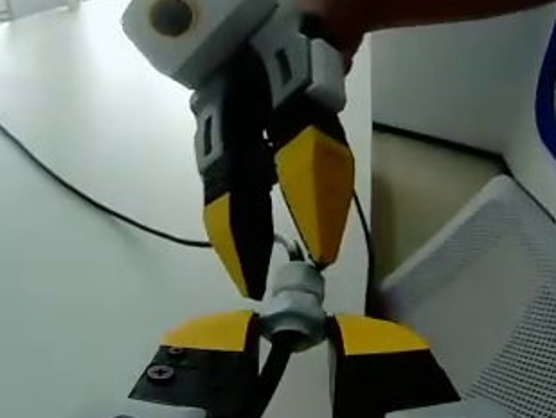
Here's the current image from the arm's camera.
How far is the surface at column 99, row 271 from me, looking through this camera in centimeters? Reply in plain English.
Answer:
Along the camera's viewing axis, the surface at column 99, row 271 is 32.9 cm out.
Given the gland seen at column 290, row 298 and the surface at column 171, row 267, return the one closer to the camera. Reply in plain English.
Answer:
Comparing how far the gland seen at column 290, row 298 and the surface at column 171, row 267 are from the camera, the nearer is the gland seen at column 290, row 298.
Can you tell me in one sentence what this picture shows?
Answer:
Two black and yellow robotic grippers meet at a grey fitting on a dark cable, above a white surface with a pale mesh-textured object off to the right.
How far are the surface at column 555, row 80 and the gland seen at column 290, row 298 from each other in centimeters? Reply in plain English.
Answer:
In the real scene, the surface at column 555, row 80 and the gland seen at column 290, row 298 are separated by 220.0 cm, point to point.
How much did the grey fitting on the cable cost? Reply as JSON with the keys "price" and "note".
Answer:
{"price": null, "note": "The photo doesn't show what the fitting cost, so I can't tell."}
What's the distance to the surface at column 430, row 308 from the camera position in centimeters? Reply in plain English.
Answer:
The surface at column 430, row 308 lies at roughly 31.7 cm from the camera.
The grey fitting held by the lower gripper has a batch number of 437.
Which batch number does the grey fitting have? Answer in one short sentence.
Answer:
The grey fitting's batch number is 437.
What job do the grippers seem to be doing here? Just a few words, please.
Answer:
Handling a cable and its grey fitting
